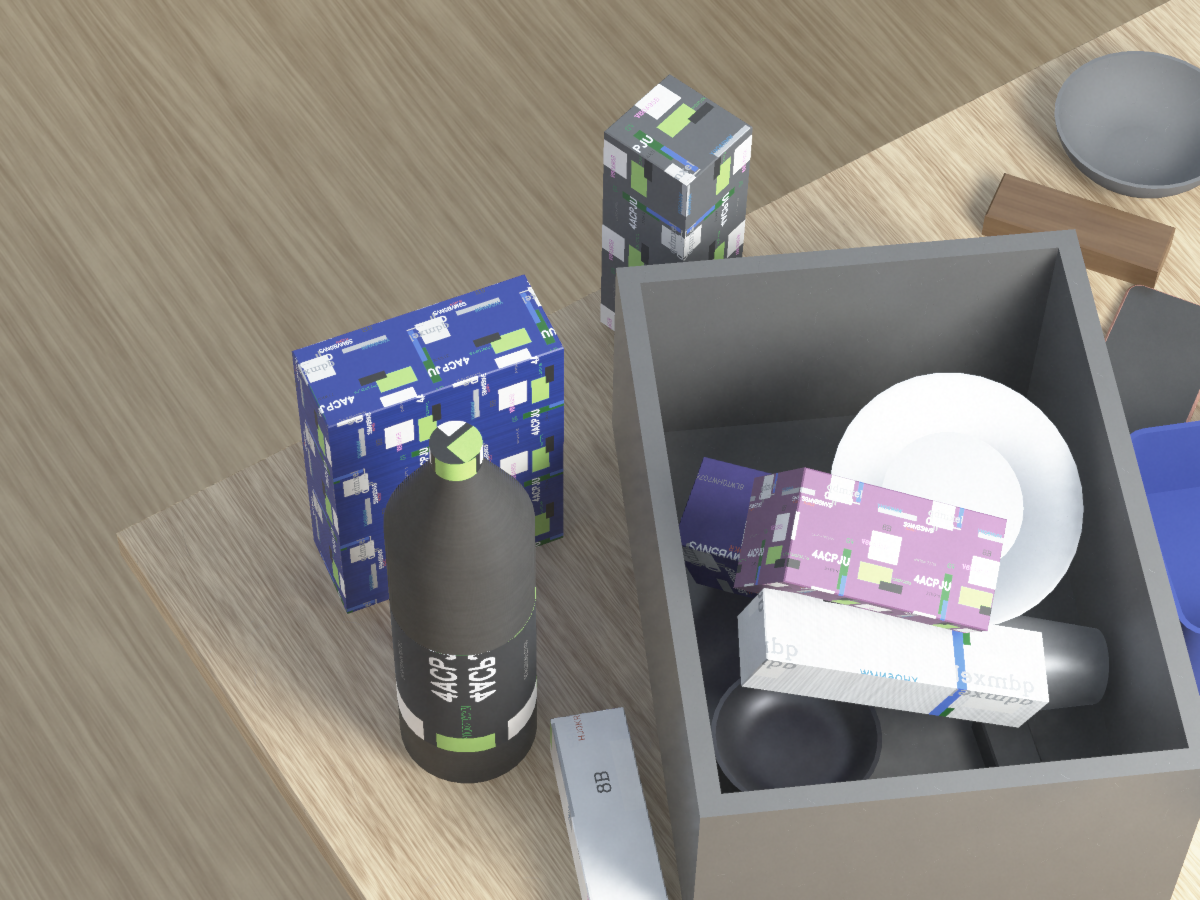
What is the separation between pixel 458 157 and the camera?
337.7cm

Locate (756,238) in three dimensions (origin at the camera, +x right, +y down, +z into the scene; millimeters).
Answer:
(112, -152, 2192)

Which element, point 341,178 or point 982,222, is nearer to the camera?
point 982,222

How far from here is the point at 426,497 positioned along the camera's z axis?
67.96 inches

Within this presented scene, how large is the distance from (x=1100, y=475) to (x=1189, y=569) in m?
0.153

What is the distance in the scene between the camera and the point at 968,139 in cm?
224.9

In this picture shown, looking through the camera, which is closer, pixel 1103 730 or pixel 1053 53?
pixel 1103 730

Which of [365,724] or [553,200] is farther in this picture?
[553,200]

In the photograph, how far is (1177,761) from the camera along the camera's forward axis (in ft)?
5.754

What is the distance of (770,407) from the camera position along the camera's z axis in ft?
6.824

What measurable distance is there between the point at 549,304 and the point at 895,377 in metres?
1.223

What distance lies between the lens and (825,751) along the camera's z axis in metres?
1.942

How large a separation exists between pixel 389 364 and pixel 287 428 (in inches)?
51.87

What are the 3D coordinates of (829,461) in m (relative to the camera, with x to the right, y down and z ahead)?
(0.156, 0.008, 2.076)

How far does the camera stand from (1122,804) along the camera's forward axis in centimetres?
177.7

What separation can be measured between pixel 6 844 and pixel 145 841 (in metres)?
0.131

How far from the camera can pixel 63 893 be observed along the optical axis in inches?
112.30

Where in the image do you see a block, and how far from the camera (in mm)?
(1095, 224), 2172 mm
